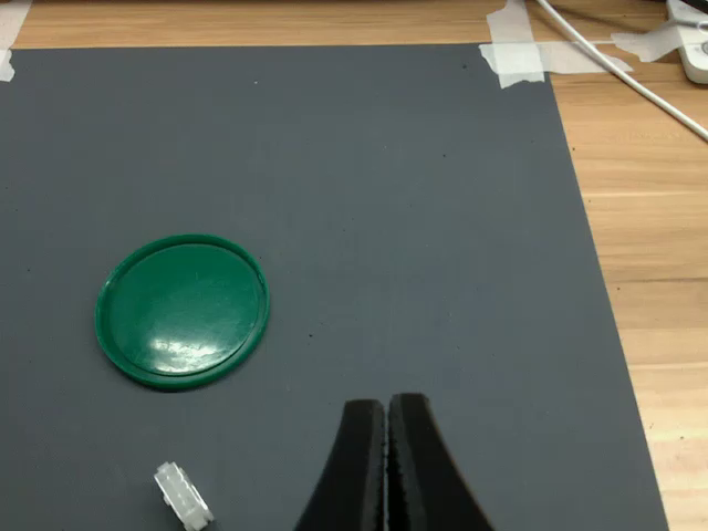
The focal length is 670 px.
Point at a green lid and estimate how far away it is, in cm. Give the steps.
Pixel: (183, 310)
Edge pixels: (95, 312), (269, 312)
Apparent size = 269 - 95 = 174 px
Physical size ≈ 8.6 cm
Depth = focal length * physical size / apparent size = 670 * 8.6 / 174 = 33.1 cm
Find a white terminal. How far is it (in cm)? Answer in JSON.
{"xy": [183, 495], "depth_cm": 27.9}
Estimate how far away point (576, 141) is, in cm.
40.8
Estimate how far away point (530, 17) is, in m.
0.471
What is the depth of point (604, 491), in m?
0.295
